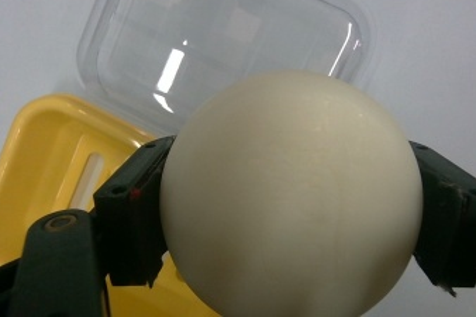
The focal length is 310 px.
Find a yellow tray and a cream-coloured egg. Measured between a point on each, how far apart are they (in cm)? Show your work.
Yellow tray: pixel (69, 144), depth: about 15.9 cm
Cream-coloured egg: pixel (292, 193), depth: about 6.7 cm
Gap across the image: about 10.5 cm
Depth gap = 15.9 - 6.7 = 9.2 cm
Distance = sqrt(gap across the image^2 + depth gap^2) = sqrt(10.5^2 + 9.2^2) = 14.0 cm
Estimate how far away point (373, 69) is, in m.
0.156
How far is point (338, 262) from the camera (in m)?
0.068
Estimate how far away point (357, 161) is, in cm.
6.8
